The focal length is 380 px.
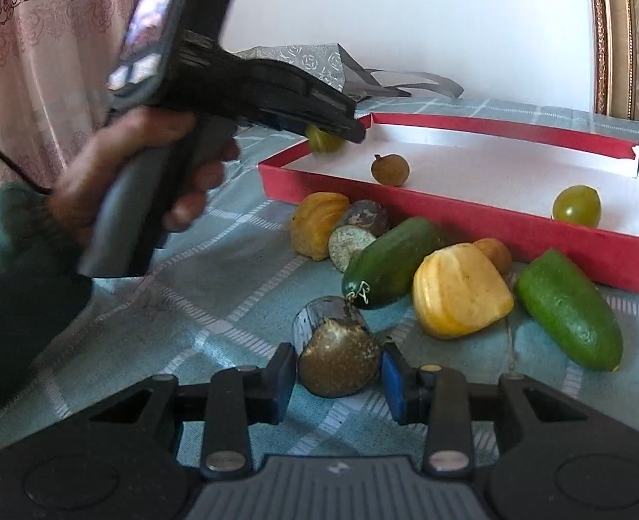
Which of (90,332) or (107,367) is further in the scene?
(90,332)

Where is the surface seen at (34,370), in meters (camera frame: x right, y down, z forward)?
(-0.195, 0.075, 0.198)

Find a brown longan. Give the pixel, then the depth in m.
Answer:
[390, 169], 0.305 m

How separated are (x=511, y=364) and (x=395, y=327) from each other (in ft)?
0.20

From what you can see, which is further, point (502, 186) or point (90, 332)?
point (502, 186)

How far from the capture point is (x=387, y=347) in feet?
0.41

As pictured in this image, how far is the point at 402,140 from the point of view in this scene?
1.389ft

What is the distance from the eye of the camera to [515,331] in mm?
168

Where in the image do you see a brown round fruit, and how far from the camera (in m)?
(340, 366), 0.128 m

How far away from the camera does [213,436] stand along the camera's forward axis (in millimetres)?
65

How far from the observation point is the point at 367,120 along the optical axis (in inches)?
17.15

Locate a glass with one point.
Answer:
(318, 316)

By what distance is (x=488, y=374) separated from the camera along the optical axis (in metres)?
0.15

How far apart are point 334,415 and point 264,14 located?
3.556 feet

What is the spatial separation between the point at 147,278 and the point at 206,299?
6.9 cm

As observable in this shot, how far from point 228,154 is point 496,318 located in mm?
177

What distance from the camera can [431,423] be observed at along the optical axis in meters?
0.07

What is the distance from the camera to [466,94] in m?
0.74

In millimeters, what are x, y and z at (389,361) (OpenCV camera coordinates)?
(22, 32, 117)

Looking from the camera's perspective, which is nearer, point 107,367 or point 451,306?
point 451,306
